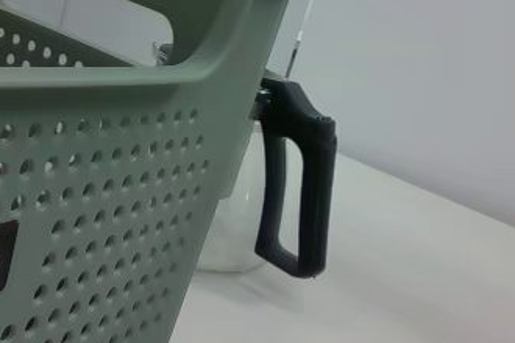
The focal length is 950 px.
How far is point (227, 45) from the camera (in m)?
0.299
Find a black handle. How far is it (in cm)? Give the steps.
Position in the image: (289, 117)
Edges: (294, 275), (299, 86)
Span in the image = √((299 - 294)² + (275 - 86)²) = 189 px
Real span ≈ 10.7 cm
Depth = focal length × real span / span in the image = 950 × 10.7 / 189 = 53.8 cm
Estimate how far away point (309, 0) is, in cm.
96.8
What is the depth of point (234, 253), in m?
0.573
